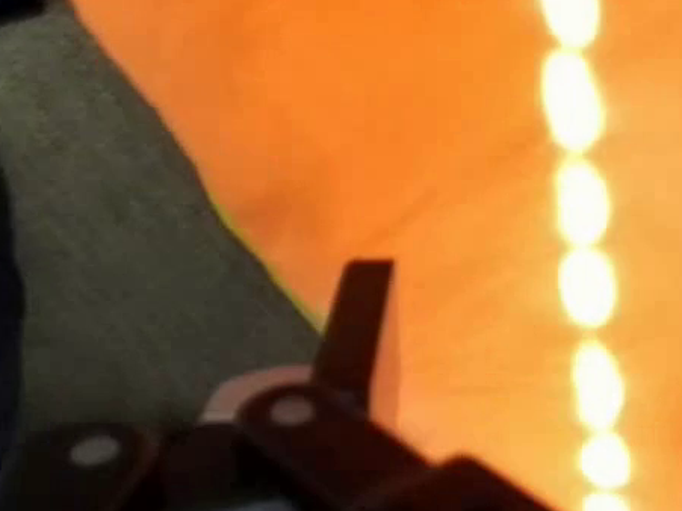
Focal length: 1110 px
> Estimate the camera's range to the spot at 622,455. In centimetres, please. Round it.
28cm
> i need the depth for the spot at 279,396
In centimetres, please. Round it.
12cm
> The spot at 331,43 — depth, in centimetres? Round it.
25cm
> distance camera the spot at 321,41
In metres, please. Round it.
0.25m
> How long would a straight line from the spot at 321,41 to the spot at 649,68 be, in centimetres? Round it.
7cm
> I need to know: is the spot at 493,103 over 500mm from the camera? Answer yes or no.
no
